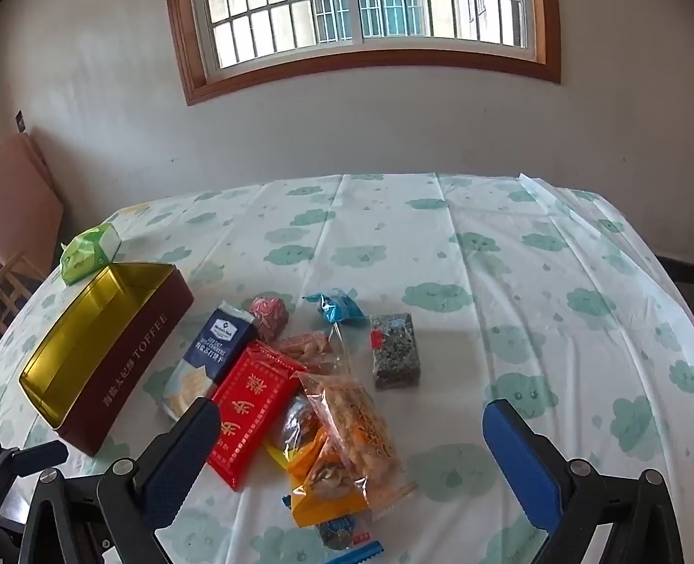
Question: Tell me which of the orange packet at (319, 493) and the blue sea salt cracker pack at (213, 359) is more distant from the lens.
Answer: blue sea salt cracker pack

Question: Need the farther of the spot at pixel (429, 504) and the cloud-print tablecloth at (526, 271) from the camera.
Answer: cloud-print tablecloth at (526, 271)

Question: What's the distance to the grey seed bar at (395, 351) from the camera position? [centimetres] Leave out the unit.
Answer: 23.1

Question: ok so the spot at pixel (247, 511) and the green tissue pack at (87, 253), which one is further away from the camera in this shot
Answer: green tissue pack at (87, 253)

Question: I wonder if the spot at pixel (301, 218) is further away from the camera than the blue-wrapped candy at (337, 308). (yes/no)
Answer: yes

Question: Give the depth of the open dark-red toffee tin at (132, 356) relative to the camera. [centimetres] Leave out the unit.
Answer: 25.9

